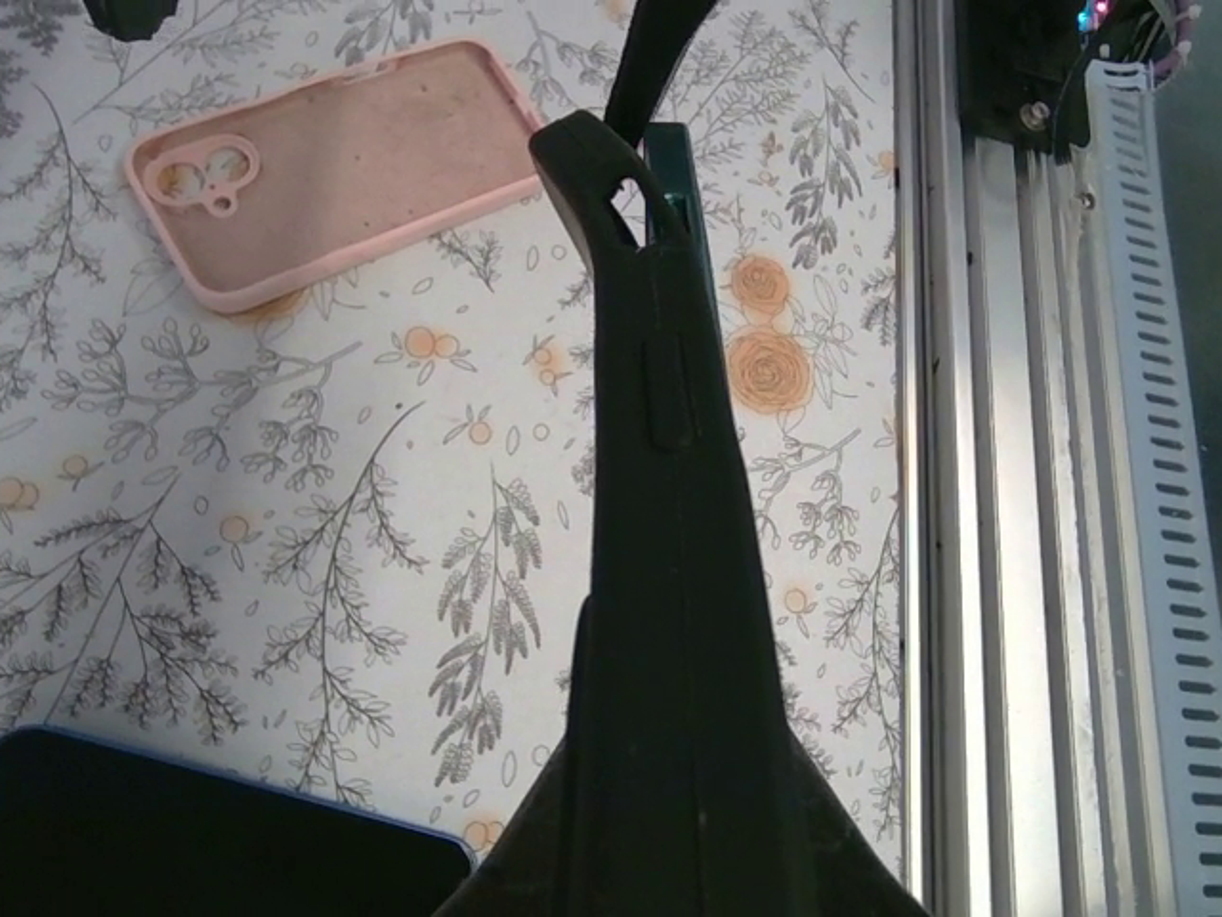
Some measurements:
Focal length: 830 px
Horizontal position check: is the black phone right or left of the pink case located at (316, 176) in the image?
Left

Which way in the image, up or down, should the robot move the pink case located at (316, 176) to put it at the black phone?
Down

